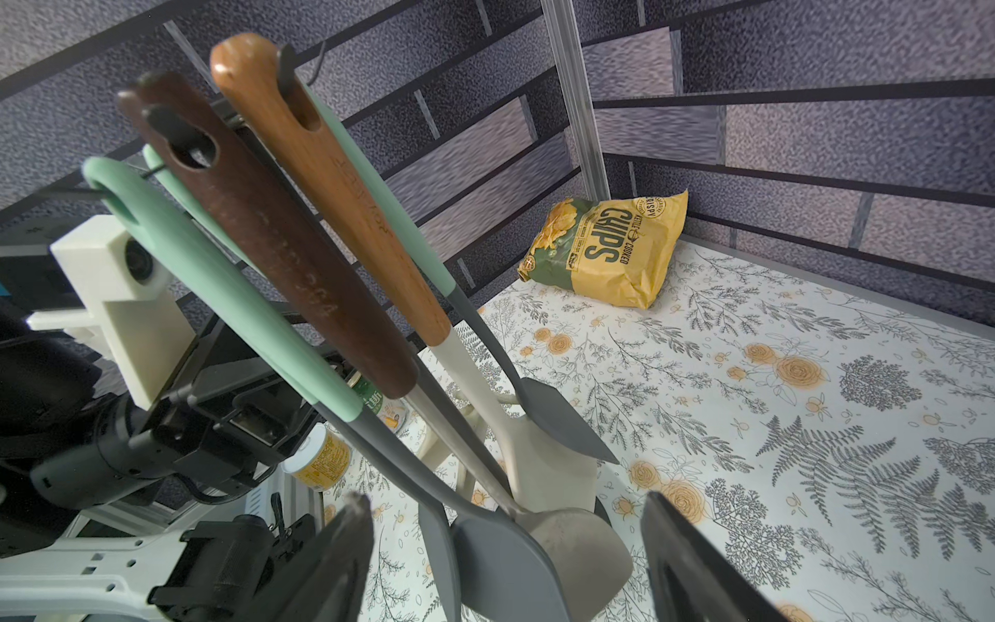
Right now, the mint-green handle located at (157, 225) is 4.8 in from the gripper tips.
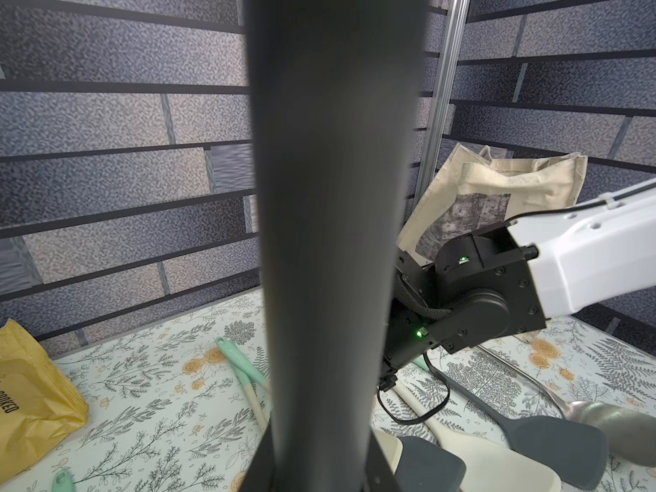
Right now, the mint-green handle located at (62, 484) is 15.9 in from the gripper tips.
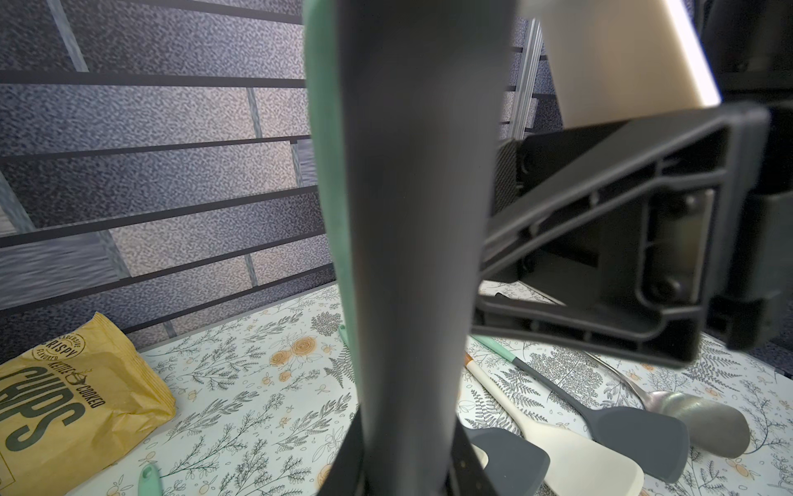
Right now, the spatula located at (587, 469) is 14.2 in from the gripper tips.
